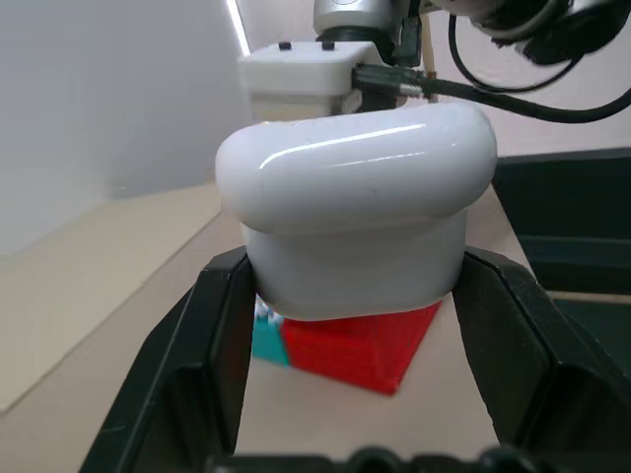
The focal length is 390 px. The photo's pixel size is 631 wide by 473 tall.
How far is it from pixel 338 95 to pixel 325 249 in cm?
7.1

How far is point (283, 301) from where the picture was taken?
90mm

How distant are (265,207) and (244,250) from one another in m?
0.027

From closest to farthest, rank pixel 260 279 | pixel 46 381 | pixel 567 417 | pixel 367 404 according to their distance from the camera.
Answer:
pixel 567 417 → pixel 260 279 → pixel 367 404 → pixel 46 381

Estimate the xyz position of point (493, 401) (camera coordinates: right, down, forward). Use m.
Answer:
(0.034, 0.031, 0.073)

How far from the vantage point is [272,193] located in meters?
0.067

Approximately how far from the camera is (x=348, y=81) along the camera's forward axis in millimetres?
130

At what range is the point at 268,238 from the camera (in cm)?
8.1

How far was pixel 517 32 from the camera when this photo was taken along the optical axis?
0.839ft

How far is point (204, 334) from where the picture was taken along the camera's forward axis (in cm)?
6.3

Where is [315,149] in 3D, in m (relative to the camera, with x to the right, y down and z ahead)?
(0.000, -0.015, 0.068)

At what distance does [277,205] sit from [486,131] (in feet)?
0.128

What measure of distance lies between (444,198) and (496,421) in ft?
0.141

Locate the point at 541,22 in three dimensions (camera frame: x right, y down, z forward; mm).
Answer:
(146, -139, 248)

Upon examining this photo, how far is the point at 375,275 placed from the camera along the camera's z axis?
0.086 meters

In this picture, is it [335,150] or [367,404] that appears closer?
[335,150]

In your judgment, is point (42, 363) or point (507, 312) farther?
point (42, 363)

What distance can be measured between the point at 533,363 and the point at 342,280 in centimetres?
4.0

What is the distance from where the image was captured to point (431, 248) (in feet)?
0.267

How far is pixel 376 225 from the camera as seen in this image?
7.4 cm

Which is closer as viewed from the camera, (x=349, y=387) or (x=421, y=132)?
(x=421, y=132)

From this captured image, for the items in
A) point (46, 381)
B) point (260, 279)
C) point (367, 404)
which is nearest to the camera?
point (260, 279)

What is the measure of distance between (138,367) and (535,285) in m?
0.071
